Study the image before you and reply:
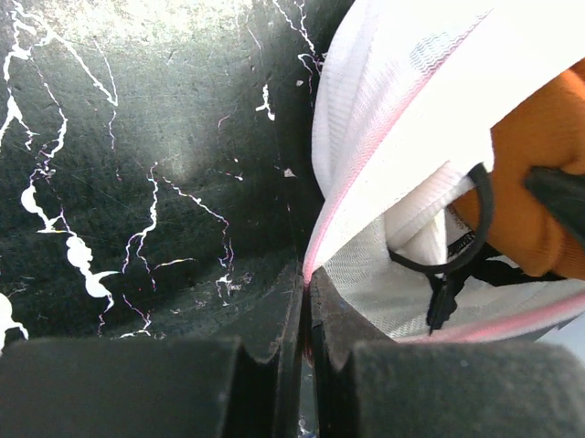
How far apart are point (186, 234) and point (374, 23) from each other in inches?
4.56

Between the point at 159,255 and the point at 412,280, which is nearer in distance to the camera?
the point at 412,280

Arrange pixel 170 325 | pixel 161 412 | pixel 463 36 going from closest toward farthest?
pixel 161 412 < pixel 463 36 < pixel 170 325

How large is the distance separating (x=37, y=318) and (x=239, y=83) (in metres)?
0.13

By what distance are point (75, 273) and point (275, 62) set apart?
12.3cm

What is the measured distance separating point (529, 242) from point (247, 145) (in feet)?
0.41

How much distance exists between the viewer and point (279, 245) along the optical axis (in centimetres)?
20.4

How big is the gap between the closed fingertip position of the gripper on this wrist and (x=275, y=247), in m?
0.06

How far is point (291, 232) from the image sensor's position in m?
0.20

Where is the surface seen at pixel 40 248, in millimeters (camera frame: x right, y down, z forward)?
(-96, 11, 154)

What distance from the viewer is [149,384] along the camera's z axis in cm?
3.2

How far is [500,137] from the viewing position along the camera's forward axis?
0.13m

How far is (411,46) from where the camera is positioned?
0.372 ft

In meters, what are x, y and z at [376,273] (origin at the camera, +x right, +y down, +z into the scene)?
(0.030, 0.019, 0.139)

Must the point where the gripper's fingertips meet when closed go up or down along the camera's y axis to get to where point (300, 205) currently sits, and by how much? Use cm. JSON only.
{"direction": "up", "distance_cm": 2.6}

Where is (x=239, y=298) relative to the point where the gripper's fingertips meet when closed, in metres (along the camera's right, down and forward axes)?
(-0.031, 0.021, 0.051)

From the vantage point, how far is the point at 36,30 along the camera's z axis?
138 mm

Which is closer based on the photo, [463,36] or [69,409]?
[69,409]

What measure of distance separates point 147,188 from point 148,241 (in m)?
0.02

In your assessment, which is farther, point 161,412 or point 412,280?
point 412,280

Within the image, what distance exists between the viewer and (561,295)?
0.535ft

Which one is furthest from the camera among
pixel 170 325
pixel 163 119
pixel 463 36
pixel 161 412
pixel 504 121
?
pixel 170 325

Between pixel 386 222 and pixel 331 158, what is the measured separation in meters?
0.04

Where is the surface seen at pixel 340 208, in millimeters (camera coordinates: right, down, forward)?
(14, -3, 114)

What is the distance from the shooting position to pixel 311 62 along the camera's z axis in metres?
0.19

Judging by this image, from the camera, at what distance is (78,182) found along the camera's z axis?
0.507 ft

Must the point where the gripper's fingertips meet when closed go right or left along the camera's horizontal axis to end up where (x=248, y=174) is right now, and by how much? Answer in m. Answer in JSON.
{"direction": "left", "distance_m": 0.026}
